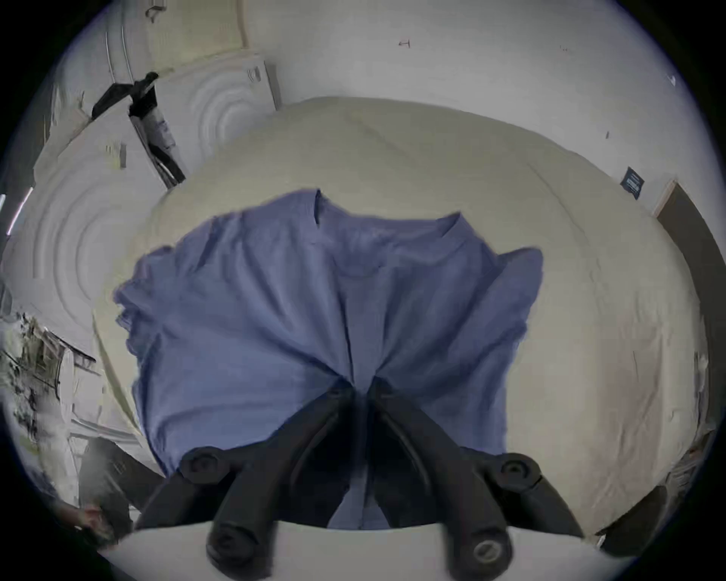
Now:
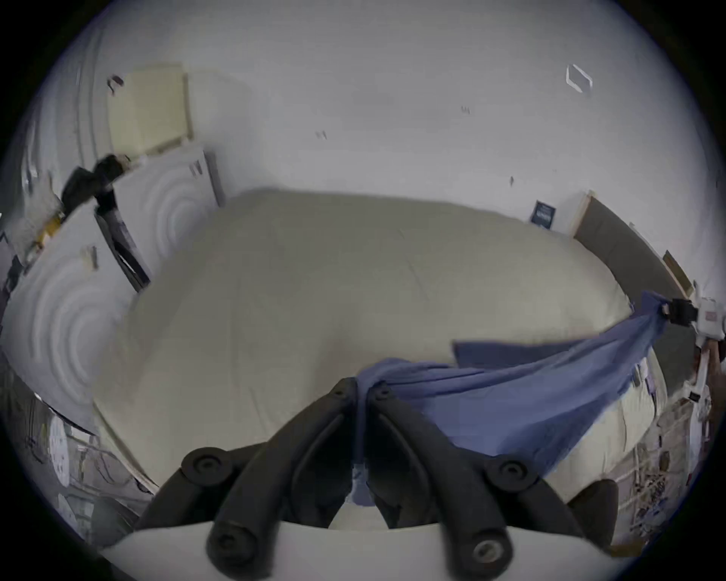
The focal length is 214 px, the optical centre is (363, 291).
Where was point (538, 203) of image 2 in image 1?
[629, 170]
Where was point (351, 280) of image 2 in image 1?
[470, 165]
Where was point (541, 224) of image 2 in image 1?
[630, 192]
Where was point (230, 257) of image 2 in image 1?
[296, 138]
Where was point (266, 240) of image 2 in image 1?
[345, 124]
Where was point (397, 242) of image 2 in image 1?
[509, 149]
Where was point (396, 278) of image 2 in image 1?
[523, 178]
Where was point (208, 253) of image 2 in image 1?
[266, 140]
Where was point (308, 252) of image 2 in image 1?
[404, 134]
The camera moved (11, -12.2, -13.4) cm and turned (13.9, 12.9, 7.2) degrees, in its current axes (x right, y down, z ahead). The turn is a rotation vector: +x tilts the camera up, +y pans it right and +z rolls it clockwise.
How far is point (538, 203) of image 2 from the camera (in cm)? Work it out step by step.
Same point in image 1: (629, 170)
Lens distortion: too large to triangulate
Estimated depth ~ 90.3 cm
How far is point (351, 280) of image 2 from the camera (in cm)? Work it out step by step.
Same point in image 1: (470, 165)
Lens distortion: too large to triangulate
Estimated depth ~ 49.9 cm
